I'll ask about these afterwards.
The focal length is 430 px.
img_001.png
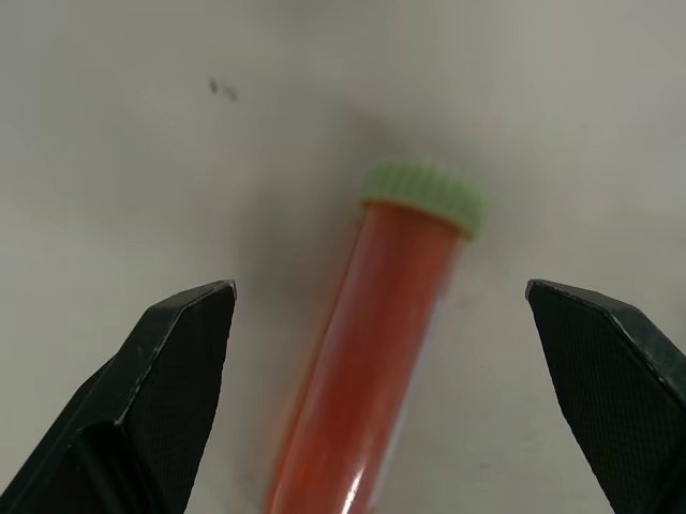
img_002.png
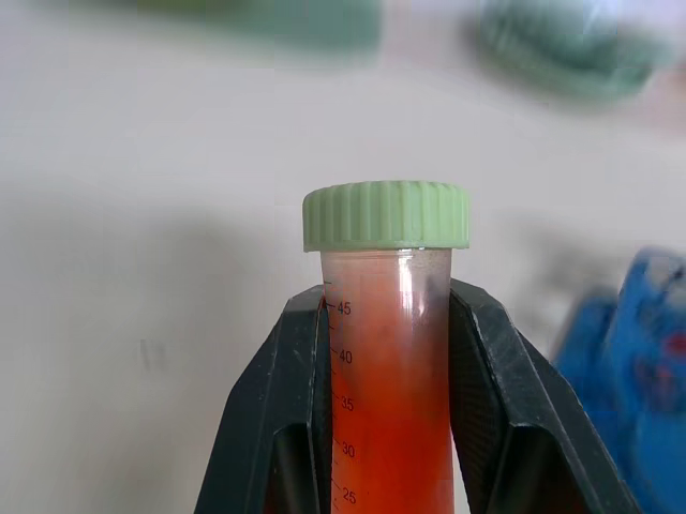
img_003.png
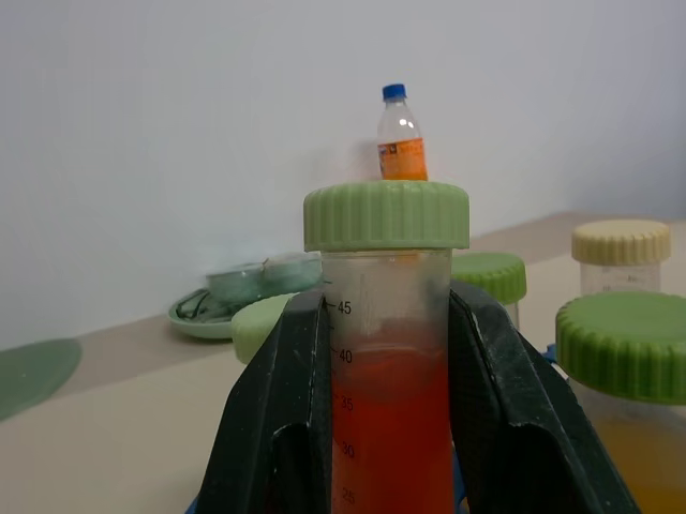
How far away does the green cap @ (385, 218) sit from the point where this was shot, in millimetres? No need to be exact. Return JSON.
{"value_mm": 78}

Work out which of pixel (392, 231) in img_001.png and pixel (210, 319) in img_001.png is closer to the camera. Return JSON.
{"value": "pixel (210, 319) in img_001.png"}

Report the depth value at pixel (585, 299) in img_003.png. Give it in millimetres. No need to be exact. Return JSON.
{"value_mm": 120}

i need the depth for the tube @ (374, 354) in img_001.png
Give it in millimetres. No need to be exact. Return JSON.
{"value_mm": 117}

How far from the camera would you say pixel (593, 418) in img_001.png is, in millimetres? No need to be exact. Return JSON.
{"value_mm": 75}

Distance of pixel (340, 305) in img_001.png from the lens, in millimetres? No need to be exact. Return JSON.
{"value_mm": 123}

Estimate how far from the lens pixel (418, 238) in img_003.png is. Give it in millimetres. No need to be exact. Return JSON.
{"value_mm": 78}

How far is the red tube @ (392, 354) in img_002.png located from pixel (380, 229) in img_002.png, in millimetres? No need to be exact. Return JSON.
{"value_mm": 24}

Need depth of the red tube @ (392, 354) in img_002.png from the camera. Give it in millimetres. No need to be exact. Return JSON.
{"value_mm": 80}

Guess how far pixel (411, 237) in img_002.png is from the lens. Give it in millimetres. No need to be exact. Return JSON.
{"value_mm": 76}

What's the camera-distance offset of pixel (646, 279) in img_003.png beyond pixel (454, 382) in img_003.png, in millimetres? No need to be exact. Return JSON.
{"value_mm": 86}

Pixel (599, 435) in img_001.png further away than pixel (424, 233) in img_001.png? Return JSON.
{"value": false}

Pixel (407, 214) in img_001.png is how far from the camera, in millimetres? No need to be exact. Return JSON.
{"value_mm": 120}

